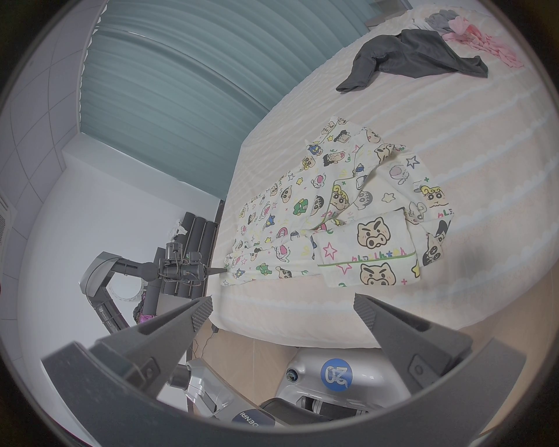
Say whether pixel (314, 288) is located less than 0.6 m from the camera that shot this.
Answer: Yes.
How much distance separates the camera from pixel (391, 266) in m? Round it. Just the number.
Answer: 0.17
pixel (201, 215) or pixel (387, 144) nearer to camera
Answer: pixel (387, 144)
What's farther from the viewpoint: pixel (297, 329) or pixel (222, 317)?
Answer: pixel (222, 317)
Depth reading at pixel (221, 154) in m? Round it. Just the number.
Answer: 1.84
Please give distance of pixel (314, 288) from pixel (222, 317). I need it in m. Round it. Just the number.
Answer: 0.41
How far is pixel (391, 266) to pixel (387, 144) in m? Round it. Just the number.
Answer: 0.21
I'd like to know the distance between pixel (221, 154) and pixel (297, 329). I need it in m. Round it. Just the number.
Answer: 2.11
